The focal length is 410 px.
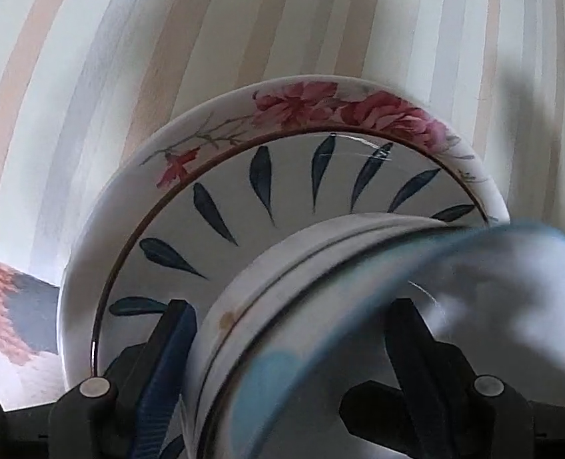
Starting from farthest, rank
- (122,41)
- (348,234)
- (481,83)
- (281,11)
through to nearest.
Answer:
(481,83) > (281,11) > (122,41) > (348,234)

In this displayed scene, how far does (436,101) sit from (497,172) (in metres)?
0.065

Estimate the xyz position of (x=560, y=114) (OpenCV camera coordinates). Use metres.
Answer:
(0.212, -0.084, 0.248)

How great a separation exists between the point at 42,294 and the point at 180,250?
0.235 ft

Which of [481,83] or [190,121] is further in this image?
[481,83]

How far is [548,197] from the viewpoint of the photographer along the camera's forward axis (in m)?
0.249

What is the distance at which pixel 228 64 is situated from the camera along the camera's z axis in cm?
16.7

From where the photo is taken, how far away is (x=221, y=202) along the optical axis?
0.451 ft

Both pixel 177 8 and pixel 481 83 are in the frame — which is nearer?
pixel 177 8

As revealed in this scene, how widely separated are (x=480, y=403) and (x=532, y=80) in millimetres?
255

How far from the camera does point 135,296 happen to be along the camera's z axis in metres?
0.132

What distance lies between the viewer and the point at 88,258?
0.410 ft

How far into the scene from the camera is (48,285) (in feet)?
0.494

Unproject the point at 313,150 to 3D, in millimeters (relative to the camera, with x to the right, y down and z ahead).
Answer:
(11, -28, 142)

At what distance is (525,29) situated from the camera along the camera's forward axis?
0.752ft

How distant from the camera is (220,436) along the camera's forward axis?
74 mm

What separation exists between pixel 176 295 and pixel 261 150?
0.058 meters
